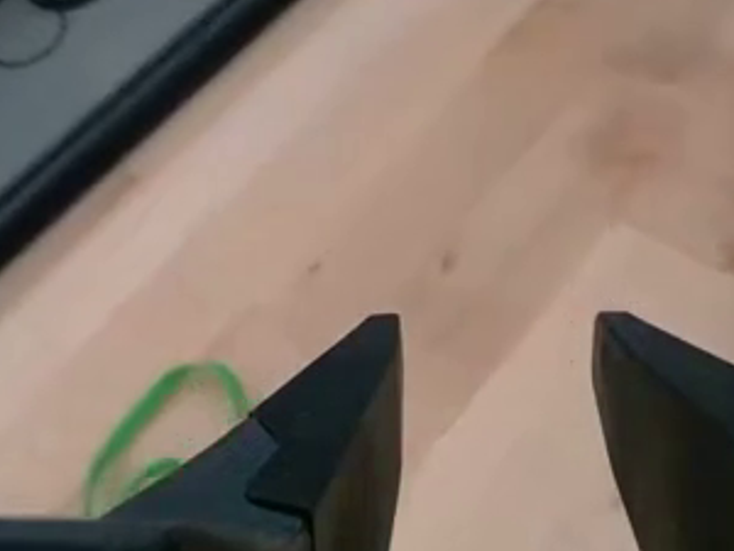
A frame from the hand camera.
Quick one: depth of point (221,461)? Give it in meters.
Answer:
Maybe 0.067 m.
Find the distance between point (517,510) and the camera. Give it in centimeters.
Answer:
Its depth is about 23.5 cm.
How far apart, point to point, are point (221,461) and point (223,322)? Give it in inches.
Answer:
My estimate is 9.5 in.
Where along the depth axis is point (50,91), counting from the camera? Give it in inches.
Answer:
Estimated at 76.2 in.
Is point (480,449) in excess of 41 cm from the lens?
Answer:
no
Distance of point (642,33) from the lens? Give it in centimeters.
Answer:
31.8 cm from the camera.
